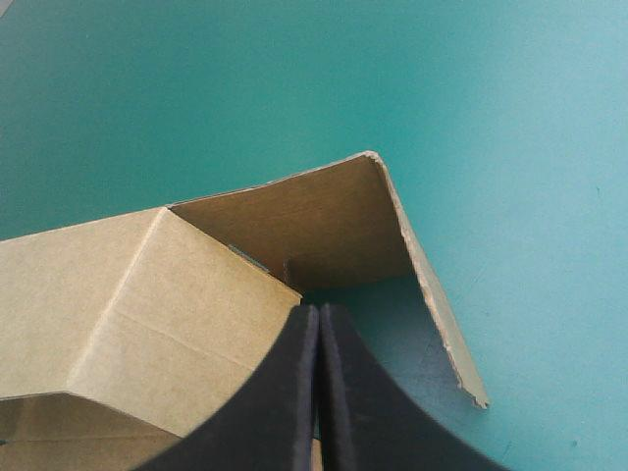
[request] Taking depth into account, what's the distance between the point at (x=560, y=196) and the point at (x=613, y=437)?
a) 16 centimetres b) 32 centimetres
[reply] a) 16 centimetres
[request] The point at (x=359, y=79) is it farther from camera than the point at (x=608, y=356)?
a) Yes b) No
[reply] a) Yes
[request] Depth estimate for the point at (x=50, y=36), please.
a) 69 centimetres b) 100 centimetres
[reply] a) 69 centimetres
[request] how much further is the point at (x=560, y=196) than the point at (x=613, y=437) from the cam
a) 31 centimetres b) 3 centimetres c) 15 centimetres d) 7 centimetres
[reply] d) 7 centimetres
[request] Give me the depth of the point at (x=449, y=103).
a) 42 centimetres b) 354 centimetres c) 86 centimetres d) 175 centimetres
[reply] a) 42 centimetres
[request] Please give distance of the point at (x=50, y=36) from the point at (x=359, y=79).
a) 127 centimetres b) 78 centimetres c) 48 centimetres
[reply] c) 48 centimetres
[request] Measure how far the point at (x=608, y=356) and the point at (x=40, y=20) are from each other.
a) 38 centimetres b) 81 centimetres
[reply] b) 81 centimetres
